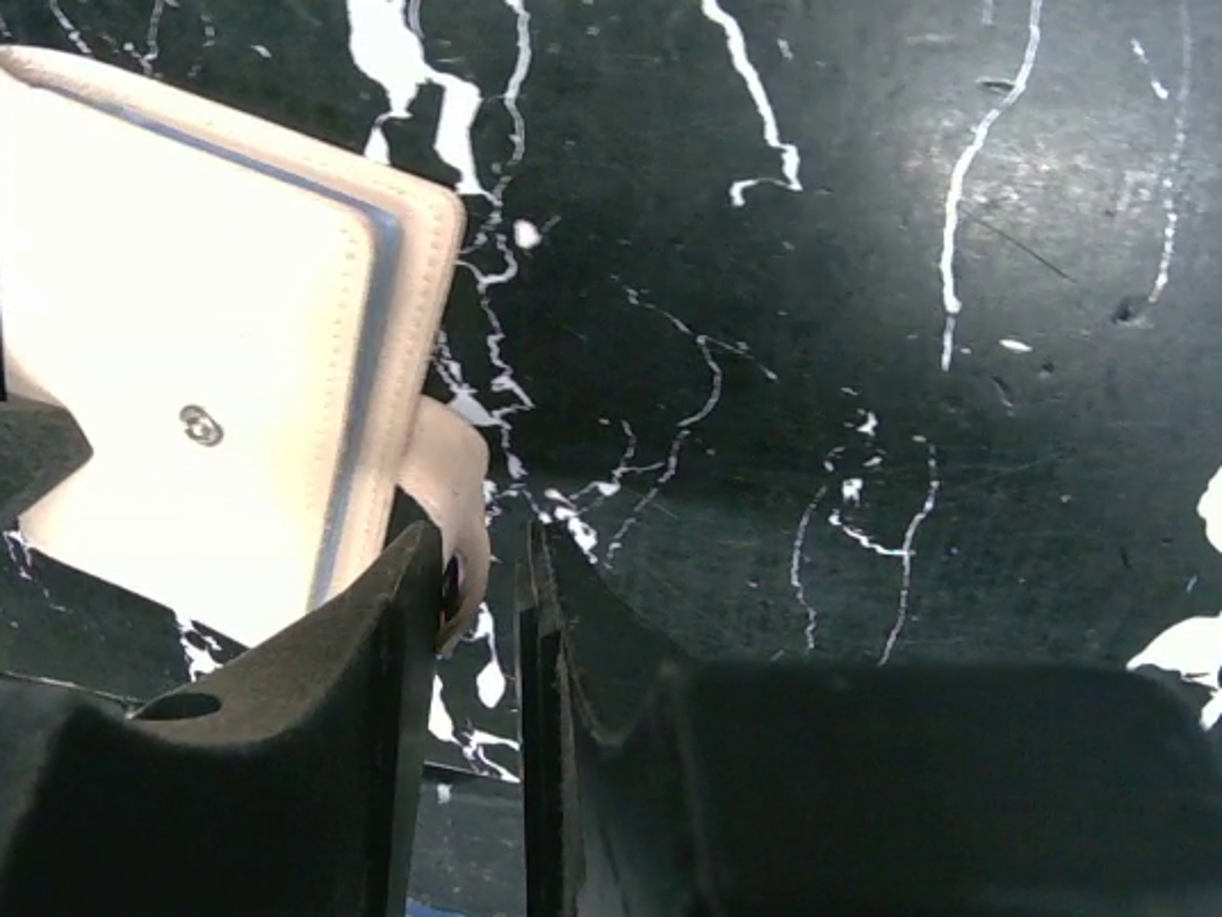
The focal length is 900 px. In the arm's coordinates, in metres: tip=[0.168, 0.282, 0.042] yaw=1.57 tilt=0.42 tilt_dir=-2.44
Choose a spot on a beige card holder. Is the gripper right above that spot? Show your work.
Beige card holder: at (222, 286)
Where the gripper would land: (497, 497)
Error right in the picture ≈ -0.045 m
Error up in the picture ≈ 0.037 m
Picture right, in the arm's axes = (cos(yaw), sin(yaw)) = (cos(1.57), sin(1.57)) = (0.001, 1.000)
Picture up, in the arm's axes = (-sin(yaw), cos(yaw)) = (-1.000, 0.001)
Move = error right × picture right + error up × picture up = -0.045 × (0.001, 1.000) + 0.037 × (-1.000, 0.001) = (-0.037, -0.045) m
Goal = tip + move = (0.168, 0.282) + (-0.037, -0.045) = (0.131, 0.237) m
Distance to move = √((-0.037)² + (-0.045)²) = 0.058 m
Lined up (within 0.02 m)? 0.058 ≥ 0.02, so no
